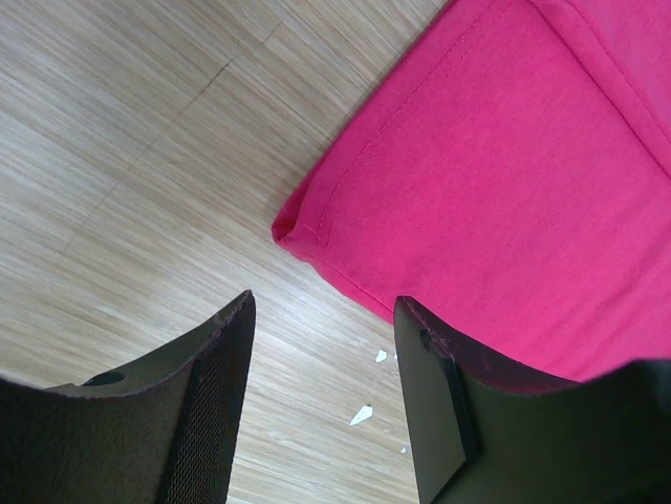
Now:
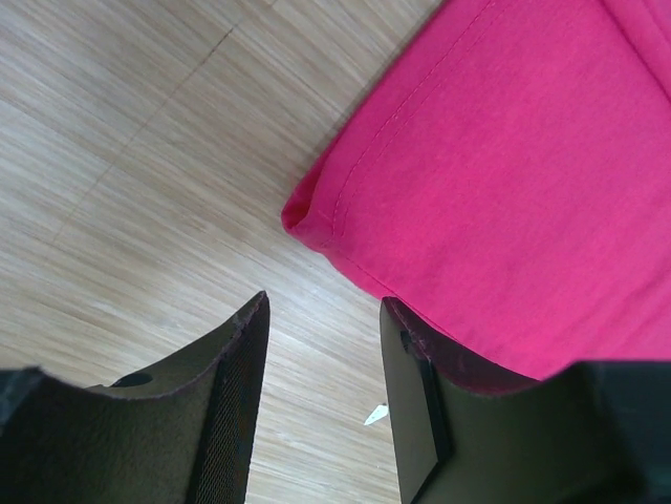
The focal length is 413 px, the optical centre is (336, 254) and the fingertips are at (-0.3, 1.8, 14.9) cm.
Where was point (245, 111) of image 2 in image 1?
[239, 135]
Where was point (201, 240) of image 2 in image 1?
[199, 250]
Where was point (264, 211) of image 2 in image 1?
[256, 224]
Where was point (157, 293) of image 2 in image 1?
[158, 298]
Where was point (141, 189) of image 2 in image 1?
[144, 203]
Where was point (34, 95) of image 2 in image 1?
[52, 120]
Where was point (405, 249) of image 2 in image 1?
[386, 259]
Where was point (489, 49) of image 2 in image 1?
[460, 80]
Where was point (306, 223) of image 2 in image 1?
[293, 235]
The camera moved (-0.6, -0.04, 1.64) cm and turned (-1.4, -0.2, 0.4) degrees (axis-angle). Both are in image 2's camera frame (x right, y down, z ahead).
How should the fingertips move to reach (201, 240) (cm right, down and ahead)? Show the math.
Match in image 1: (199, 250)
Lens distortion: small
Without the rotation = (199, 250) rotated by (1.4, 0.2, -0.4) degrees = (200, 241)
Disparity in x = 200 - 201 = -1 px, too small to triangulate
Estimated depth ~ 16.5 cm
Right of the camera = (x - centre x) * depth / focal length = (201 - 336) * 16.5 / 413 = -5.4 cm
Down from the camera = (y - centre y) * depth / focal length = (240 - 254) * 16.5 / 413 = -0.6 cm
Offset = (right, down, depth) - fingertips = (-5.4, -0.6, 16.5) - (-0.3, 1.8, 14.9) = (-5.1, -2.4, 1.6) cm
Is that point where the fingertips would close? no
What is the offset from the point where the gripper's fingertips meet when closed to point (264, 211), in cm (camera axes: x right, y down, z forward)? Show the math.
Match in image 1: (256, 224)
Lens distortion: small
Without the rotation = (256, 224) rotated by (1.4, 0.2, -0.4) degrees = (257, 214)
Disparity in x = 257 - 264 = -7 px, too small to triangulate
Estimated depth ~ 16.6 cm
Right of the camera = (x - centre x) * depth / focal length = (264 - 336) * 16.6 / 413 = -2.9 cm
Down from the camera = (y - centre y) * depth / focal length = (211 - 254) * 16.6 / 413 = -1.7 cm
Offset = (right, down, depth) - fingertips = (-2.9, -1.7, 16.6) - (-0.3, 1.8, 14.9) = (-2.6, -3.5, 1.7) cm
Is that point where the fingertips would close? no
